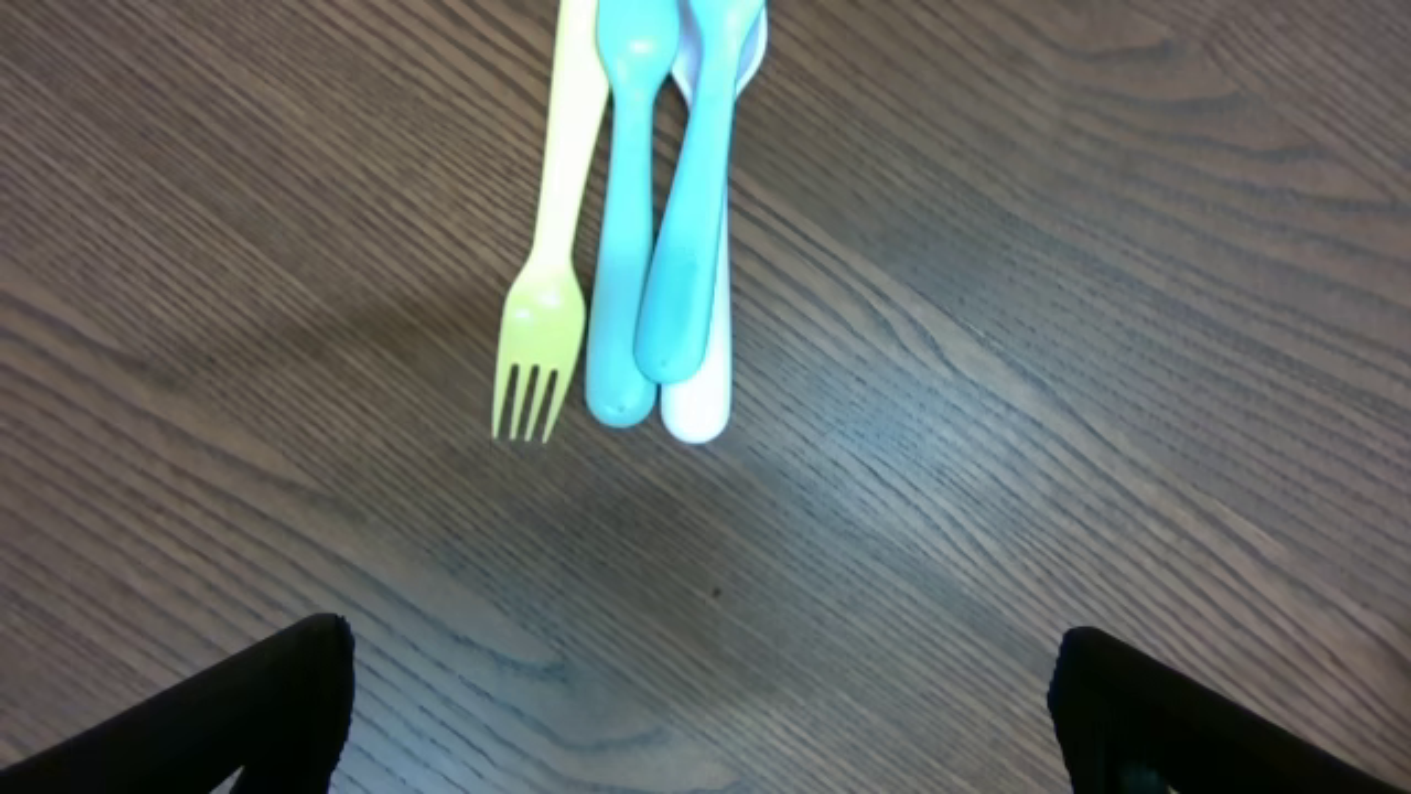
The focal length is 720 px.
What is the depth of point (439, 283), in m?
0.229
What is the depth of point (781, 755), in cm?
23.0
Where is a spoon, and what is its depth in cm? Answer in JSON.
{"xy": [693, 398], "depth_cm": 22.3}
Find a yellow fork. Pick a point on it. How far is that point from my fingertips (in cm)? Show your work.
Where the fingertips would meet: pixel (700, 653), depth ≈ 9.5 cm
Yellow fork: pixel (541, 323), depth ≈ 22.3 cm
Ahead = object depth − fingertip depth = 22.3 − 9.5 = 12.8 cm
Right of the fingertips ≈ -5.1 cm
Down from the fingertips ≈ -5.8 cm
Total distance = √(ahead² + right² + down²) = √(12.8² + (-5.1)² + (-5.8)²) = 14.9 cm
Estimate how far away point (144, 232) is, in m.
0.226
